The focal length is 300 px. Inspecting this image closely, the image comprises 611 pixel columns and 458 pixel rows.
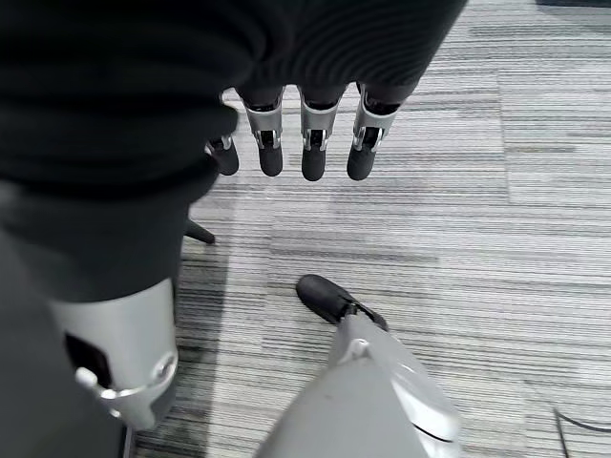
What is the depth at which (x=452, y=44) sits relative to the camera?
0.675 metres

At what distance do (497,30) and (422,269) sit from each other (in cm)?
57.8

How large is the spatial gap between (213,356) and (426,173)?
57.6 cm

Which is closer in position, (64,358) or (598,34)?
(64,358)

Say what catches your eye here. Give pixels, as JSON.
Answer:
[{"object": "striped grey floor", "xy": [478, 210]}]

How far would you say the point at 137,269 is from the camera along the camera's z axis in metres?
0.062

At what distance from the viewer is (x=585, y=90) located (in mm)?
630

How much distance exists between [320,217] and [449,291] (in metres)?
0.289

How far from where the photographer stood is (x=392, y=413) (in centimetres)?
18.1

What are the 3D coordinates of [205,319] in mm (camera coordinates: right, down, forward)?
(-178, 156, 621)

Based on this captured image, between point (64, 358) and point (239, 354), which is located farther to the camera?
point (239, 354)

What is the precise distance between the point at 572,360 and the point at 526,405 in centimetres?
11.8

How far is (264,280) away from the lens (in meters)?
0.621

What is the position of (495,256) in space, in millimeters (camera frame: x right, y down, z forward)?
(393, 23, 583)

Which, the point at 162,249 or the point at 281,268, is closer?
the point at 162,249

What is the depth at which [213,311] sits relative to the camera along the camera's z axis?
622 millimetres

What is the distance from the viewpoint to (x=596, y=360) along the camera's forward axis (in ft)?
1.727

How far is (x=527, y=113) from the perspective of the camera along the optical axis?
631mm
